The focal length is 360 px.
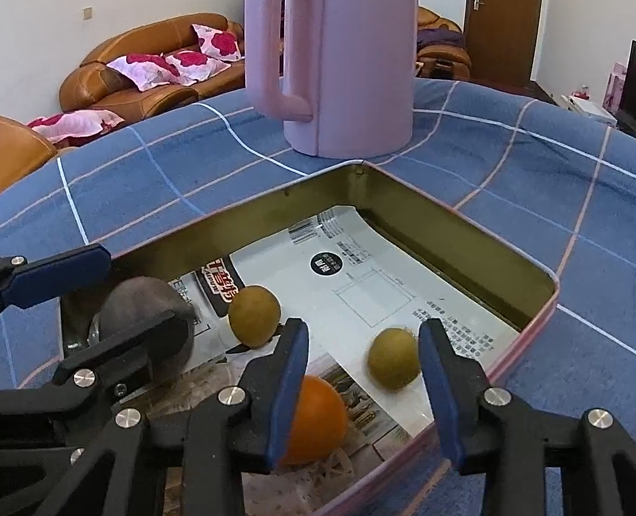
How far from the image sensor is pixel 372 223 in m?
0.241

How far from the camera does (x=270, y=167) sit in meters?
0.315

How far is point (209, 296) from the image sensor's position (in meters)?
0.195

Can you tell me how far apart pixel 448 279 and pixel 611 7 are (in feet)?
9.407

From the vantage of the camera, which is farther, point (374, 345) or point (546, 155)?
point (546, 155)

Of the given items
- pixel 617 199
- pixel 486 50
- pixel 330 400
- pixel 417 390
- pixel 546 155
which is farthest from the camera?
pixel 486 50

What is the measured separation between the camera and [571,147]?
252mm

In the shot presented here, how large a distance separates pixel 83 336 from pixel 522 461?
7.52 inches

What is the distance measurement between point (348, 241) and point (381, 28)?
185 millimetres

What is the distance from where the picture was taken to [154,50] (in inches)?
84.08

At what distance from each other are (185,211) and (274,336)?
14.4 cm

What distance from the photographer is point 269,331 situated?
0.166 metres

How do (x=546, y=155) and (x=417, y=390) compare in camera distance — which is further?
(x=546, y=155)

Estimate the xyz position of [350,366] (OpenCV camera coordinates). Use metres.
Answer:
(0.015, 0.051, 0.163)

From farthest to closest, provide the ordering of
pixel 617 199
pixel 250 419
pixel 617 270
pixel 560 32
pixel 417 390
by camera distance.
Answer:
pixel 560 32 → pixel 617 199 → pixel 617 270 → pixel 417 390 → pixel 250 419

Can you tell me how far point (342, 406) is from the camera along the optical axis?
125 mm

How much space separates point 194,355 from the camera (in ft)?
0.557

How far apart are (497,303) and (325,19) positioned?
24.7cm

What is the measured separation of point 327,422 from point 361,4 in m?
0.286

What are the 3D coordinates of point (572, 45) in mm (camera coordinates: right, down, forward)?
(2225, -1902, 2140)

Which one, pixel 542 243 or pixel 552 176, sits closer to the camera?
pixel 542 243

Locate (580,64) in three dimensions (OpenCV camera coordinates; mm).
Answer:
(2147, -1607, 2022)

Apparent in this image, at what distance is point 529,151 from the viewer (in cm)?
27.8
